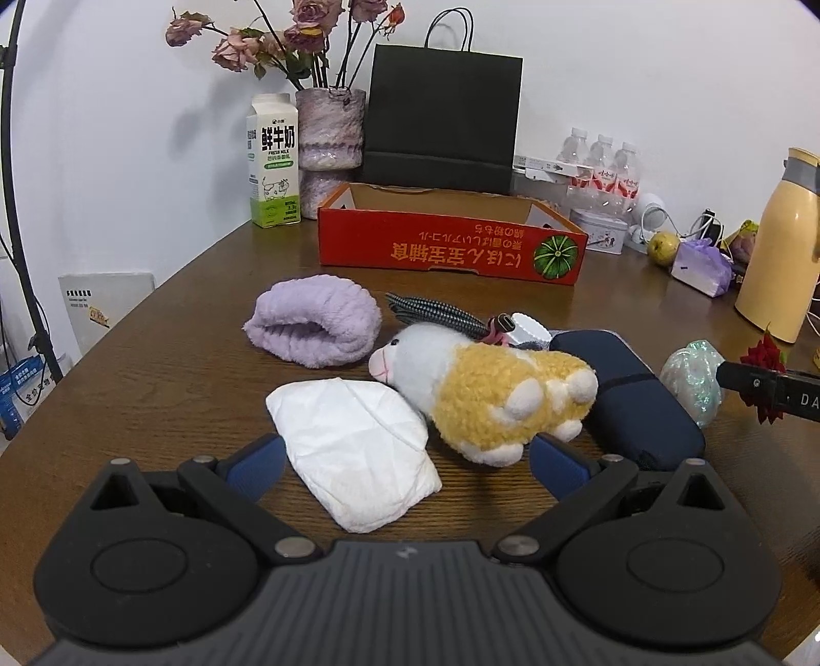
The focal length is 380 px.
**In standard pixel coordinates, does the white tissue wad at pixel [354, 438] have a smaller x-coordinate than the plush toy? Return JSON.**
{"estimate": "yes"}

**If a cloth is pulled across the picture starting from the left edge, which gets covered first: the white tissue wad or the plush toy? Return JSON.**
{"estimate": "the white tissue wad"}

